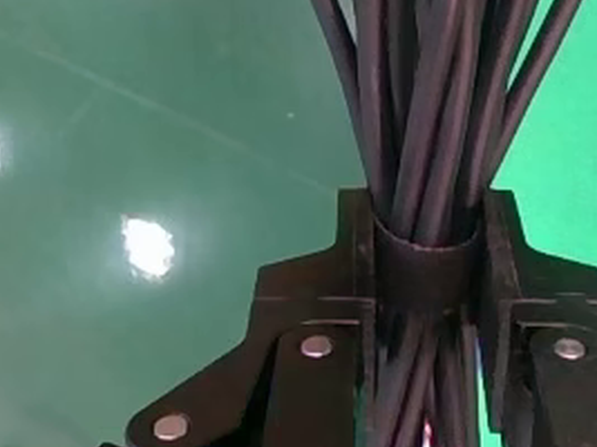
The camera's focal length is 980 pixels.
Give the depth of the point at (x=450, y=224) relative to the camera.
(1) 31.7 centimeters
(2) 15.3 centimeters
(2) 15.3 centimeters
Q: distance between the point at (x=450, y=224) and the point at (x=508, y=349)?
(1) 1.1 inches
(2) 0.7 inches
(1) 1.1 inches
